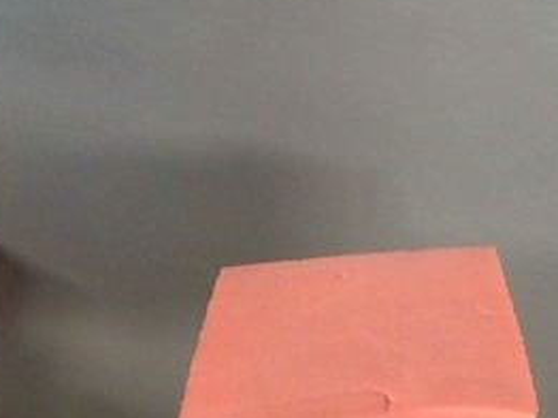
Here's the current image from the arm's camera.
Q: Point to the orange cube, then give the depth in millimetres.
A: <358, 391>, 141 mm
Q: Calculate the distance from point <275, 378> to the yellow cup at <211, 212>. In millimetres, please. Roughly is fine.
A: I'd need a view that shows the yellow cup, and this one doesn't.
